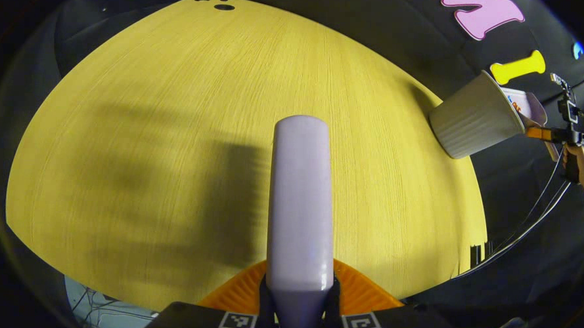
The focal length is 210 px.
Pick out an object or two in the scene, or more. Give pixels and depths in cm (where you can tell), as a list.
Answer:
- dustpan (528, 103)
- small broom (299, 203): 11.1 cm
- white garbage bin (471, 118): 34.4 cm
- yellow desktop (159, 143): 16.5 cm

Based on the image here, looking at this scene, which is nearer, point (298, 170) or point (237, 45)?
point (298, 170)

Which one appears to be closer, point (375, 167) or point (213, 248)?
point (213, 248)

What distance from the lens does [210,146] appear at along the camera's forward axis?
0.189 meters

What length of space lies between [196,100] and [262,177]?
119 millimetres

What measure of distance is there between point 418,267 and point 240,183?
0.295m

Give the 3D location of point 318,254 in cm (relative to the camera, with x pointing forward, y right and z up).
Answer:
(9.9, 1.3, -5.3)

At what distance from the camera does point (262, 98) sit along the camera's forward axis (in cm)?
24.4

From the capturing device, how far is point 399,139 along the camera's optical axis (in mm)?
350

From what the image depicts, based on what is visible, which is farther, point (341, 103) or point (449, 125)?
point (449, 125)

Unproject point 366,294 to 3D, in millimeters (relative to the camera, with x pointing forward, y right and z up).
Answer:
(81, 37, -74)

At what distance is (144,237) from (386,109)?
43.5cm

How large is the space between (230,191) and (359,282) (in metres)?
0.134

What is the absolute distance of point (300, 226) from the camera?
0.344ft

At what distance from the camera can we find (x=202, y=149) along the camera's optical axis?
18.4 cm

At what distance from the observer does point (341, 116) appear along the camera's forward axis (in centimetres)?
29.6

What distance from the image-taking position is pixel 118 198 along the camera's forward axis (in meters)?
0.128

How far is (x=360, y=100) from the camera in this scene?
0.344 meters
